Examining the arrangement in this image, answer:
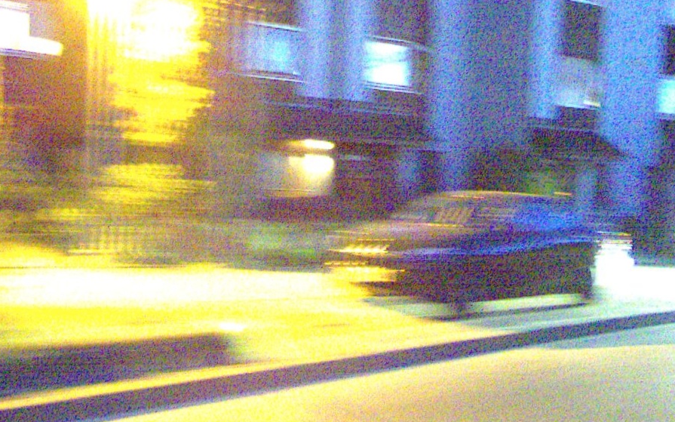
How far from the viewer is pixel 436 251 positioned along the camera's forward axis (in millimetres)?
8837

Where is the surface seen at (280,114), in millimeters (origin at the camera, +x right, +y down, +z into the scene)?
(-1310, -2088, 16790)

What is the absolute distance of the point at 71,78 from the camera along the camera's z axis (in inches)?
501

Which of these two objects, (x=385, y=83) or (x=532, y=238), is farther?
(x=385, y=83)

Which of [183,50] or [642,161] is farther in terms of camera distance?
[642,161]

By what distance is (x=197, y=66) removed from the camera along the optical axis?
1116cm

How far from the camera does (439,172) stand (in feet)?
69.4

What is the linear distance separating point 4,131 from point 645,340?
13061 mm

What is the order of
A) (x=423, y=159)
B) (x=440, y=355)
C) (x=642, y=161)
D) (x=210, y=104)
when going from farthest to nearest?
1. (x=642, y=161)
2. (x=423, y=159)
3. (x=210, y=104)
4. (x=440, y=355)

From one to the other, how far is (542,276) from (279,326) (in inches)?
157

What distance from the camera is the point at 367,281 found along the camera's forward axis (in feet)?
29.6

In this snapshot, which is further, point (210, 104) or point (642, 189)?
point (642, 189)

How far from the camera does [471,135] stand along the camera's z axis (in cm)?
2127

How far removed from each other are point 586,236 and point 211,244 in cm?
536

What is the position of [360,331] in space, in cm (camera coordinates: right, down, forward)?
(21, 115, 754)

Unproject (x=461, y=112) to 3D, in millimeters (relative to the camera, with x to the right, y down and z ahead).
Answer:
(3328, -2614, 21347)

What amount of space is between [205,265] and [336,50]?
8351mm

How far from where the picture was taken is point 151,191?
12.2 metres

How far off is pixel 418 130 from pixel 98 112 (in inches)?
335

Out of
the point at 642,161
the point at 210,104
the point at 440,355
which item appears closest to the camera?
the point at 440,355

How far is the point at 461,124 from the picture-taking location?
21.4m

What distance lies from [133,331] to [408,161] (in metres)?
14.5

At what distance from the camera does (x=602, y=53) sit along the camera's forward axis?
72.6 ft
